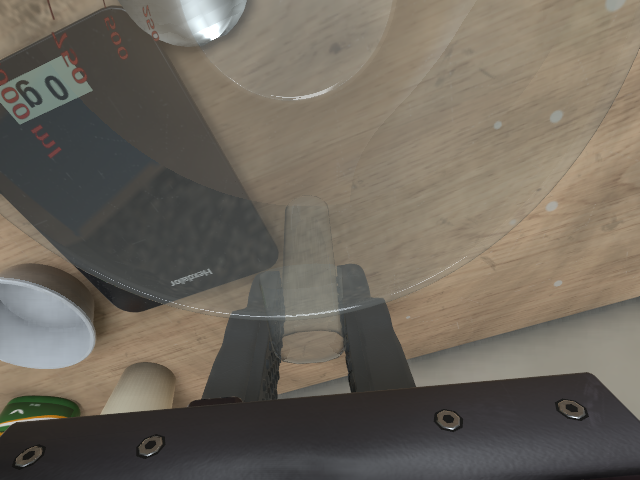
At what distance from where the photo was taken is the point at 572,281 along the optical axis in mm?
404

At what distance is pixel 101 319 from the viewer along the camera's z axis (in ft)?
1.325

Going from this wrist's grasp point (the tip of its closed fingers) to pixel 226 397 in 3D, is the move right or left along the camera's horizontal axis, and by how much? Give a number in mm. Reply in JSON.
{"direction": "left", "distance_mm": 17}

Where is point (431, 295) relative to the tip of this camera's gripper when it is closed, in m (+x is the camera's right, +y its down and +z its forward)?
(0.120, 0.037, 0.243)

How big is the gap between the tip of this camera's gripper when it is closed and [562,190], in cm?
28.4

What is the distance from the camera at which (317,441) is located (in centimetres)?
6.4

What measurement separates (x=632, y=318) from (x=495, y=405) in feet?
1.503

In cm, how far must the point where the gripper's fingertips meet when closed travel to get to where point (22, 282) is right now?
28.4

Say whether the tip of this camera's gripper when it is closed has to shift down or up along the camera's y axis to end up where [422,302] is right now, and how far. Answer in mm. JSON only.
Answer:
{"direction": "down", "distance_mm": 45}

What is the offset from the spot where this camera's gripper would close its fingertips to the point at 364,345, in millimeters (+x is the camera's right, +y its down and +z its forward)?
(16, 8, -56)

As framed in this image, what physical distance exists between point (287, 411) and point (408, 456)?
22mm

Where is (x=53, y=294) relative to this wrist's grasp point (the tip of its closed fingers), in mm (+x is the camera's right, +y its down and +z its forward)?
(-218, 25, 163)

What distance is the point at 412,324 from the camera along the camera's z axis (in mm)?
431

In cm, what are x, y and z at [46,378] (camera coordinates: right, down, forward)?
(-31.9, 16.2, 45.6)

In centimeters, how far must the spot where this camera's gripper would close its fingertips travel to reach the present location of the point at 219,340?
30.3

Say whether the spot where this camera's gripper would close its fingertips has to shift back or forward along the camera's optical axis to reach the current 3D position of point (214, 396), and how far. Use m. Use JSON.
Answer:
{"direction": "back", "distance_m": 0.069}

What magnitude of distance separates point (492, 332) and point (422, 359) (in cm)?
8.5

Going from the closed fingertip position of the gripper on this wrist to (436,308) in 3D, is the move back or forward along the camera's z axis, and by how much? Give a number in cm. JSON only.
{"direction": "forward", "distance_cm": 25.5}

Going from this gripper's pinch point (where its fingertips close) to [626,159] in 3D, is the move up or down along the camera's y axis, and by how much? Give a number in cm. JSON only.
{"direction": "up", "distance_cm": 8.7}

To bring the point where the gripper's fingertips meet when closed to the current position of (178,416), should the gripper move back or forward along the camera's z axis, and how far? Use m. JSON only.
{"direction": "back", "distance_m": 0.091}
